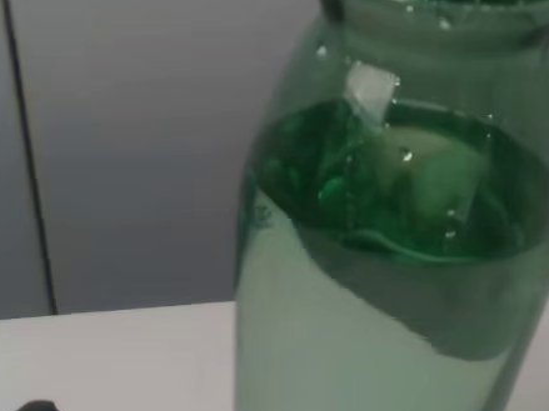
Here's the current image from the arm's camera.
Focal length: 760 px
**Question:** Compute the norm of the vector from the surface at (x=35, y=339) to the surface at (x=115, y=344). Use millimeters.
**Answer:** It comes to 34 mm.

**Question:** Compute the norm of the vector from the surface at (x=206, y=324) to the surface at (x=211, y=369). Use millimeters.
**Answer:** It comes to 27 mm.

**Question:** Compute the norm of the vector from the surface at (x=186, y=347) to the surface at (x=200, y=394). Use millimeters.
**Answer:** It comes to 26 mm.

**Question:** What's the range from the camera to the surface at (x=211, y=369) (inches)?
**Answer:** Roughly 12.5 in.

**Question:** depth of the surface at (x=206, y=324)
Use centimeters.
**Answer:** 34.0 cm.

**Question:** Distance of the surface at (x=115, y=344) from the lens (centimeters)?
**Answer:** About 32.6 cm.

